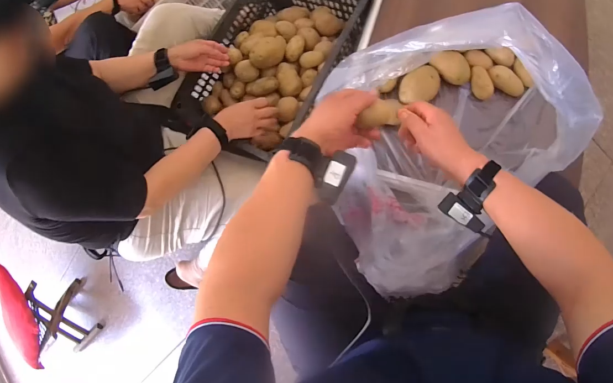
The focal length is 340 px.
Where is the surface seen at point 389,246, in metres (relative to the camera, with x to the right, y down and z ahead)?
(0.149, 0.102, 0.598)

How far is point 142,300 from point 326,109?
3.652ft

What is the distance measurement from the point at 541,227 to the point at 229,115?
0.61m

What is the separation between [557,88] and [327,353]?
576mm

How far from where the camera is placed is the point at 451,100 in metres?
0.64

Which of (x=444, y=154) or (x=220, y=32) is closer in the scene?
(x=444, y=154)

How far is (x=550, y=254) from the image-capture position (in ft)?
1.03

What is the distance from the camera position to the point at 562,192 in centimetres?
46.1

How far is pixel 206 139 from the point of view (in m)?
0.65

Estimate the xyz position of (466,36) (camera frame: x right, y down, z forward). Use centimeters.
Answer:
(25.9, -25.1, 46.8)

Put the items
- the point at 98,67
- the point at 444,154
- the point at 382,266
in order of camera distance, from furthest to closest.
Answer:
the point at 98,67 > the point at 382,266 > the point at 444,154

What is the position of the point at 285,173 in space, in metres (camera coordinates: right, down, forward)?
(-0.026, -0.022, 0.423)

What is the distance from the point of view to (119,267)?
123.9cm

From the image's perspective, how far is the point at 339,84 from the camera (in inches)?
23.68

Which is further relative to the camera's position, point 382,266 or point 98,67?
point 98,67

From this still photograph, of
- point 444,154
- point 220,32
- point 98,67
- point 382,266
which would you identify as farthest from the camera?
point 220,32

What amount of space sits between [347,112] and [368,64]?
16.0cm

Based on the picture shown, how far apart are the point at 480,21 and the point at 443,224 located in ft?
1.19

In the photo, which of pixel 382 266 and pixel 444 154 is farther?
pixel 382 266

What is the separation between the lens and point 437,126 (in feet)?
1.51

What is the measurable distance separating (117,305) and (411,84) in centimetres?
135.4

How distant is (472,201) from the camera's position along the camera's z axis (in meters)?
0.43

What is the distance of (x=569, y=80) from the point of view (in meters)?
0.41
